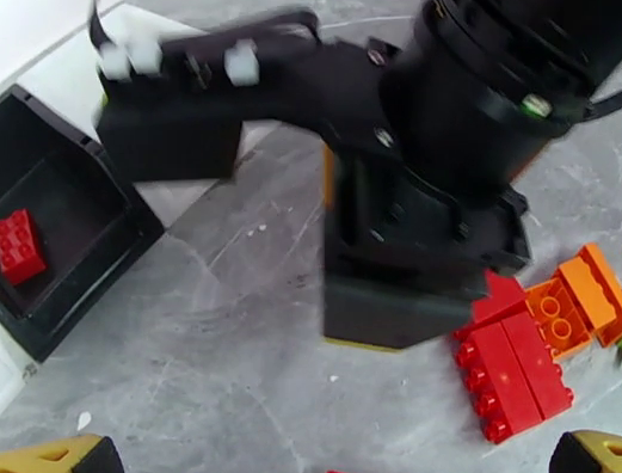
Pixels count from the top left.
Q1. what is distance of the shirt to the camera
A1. Can't see any shirt.

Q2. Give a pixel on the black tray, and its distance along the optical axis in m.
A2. (79,214), 0.350 meters

